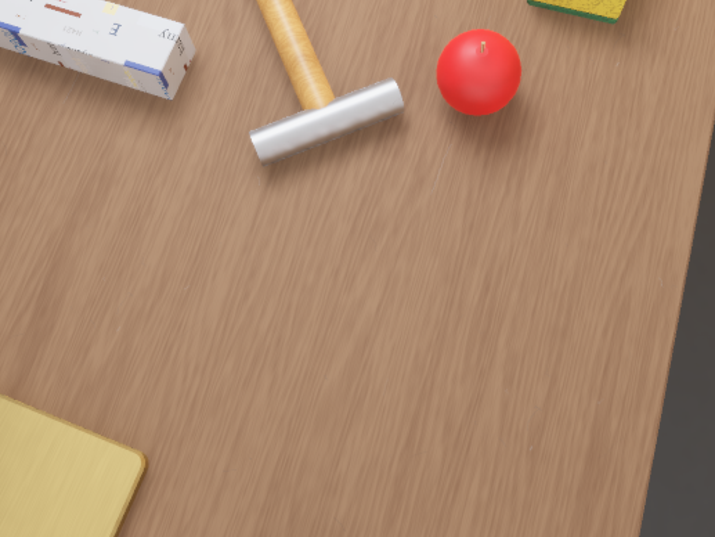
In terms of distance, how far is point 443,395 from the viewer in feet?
1.736

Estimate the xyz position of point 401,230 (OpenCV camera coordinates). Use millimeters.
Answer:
(31, -27, 565)

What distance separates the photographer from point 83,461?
1.698ft

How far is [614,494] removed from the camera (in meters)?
0.505

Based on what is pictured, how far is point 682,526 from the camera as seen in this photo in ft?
3.773

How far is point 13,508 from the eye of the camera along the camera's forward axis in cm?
51.1

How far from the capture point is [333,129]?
1.867 ft

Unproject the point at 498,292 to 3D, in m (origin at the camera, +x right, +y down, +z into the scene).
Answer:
(0.096, 0.016, 0.548)

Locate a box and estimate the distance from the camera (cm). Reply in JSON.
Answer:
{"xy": [62, 26], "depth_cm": 58.9}

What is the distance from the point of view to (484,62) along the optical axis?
54.0 cm

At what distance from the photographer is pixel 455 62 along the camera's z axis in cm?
54.6

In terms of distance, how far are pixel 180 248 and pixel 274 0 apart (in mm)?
198

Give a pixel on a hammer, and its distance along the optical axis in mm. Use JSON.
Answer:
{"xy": [303, 68], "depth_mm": 579}
